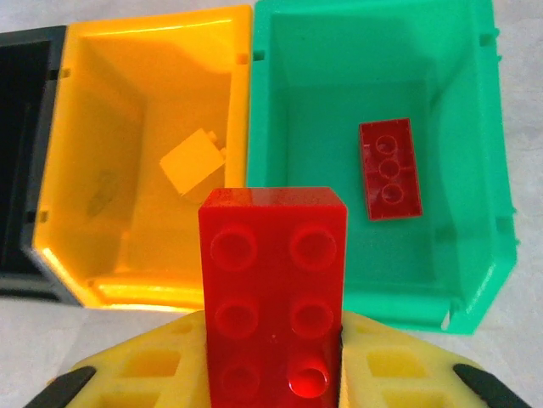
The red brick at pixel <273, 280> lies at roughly 72 mm from the camera.
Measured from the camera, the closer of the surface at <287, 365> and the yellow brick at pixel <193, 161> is the surface at <287, 365>.
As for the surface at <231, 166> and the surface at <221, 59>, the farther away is the surface at <221, 59>.
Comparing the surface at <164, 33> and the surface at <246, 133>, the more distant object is the surface at <164, 33>.
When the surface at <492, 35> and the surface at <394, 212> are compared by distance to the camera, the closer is the surface at <492, 35>.
